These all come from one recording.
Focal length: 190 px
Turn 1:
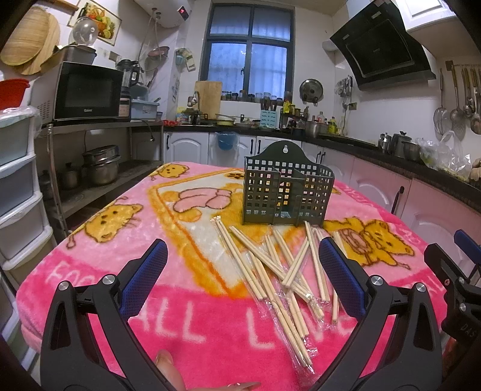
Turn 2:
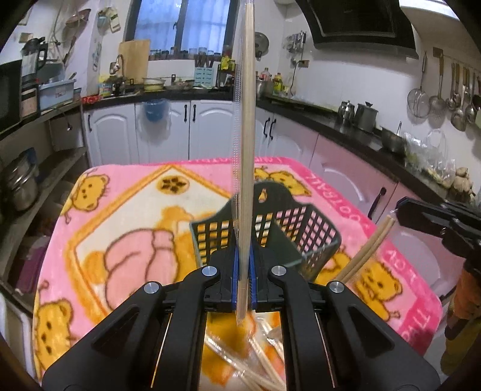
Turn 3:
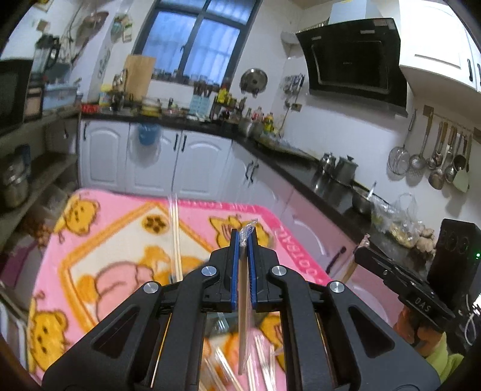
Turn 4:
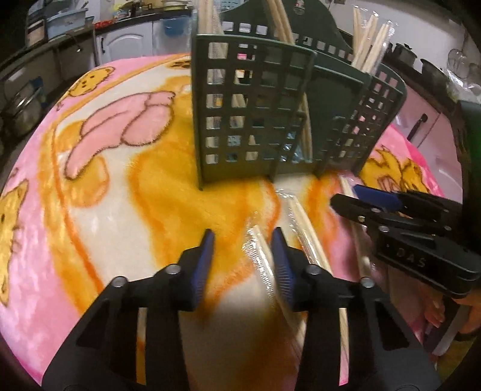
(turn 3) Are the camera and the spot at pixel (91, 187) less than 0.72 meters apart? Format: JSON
{"answer": false}
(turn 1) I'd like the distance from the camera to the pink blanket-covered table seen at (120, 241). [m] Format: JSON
{"answer_m": 0.26}
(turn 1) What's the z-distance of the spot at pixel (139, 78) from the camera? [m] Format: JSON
{"answer_m": 1.43}
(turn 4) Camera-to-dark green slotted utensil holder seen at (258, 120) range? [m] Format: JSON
{"answer_m": 0.11}
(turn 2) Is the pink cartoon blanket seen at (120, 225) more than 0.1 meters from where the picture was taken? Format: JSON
{"answer": true}
